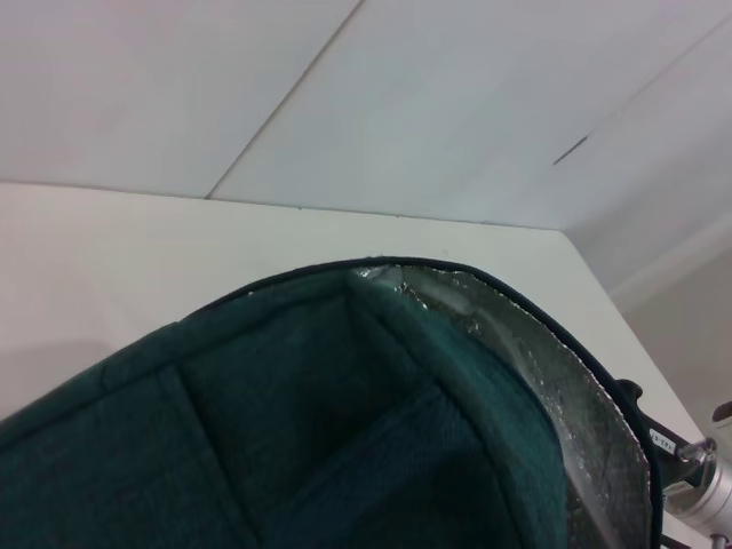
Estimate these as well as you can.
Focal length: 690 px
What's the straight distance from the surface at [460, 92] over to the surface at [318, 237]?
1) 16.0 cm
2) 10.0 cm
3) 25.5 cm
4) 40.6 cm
1
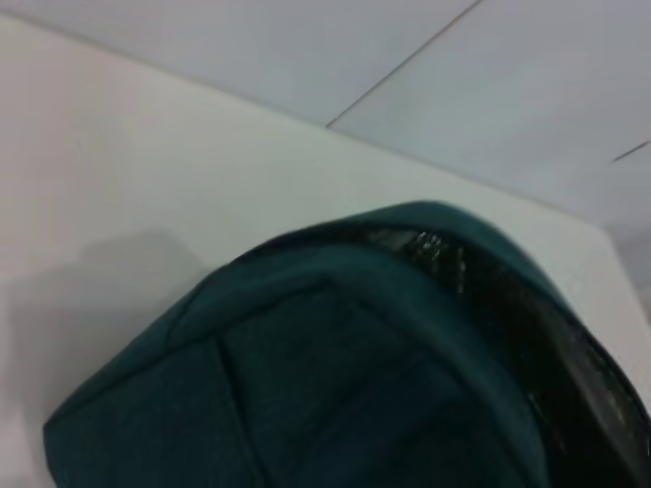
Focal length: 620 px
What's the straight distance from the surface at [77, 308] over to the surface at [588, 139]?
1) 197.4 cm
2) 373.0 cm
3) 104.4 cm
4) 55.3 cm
4
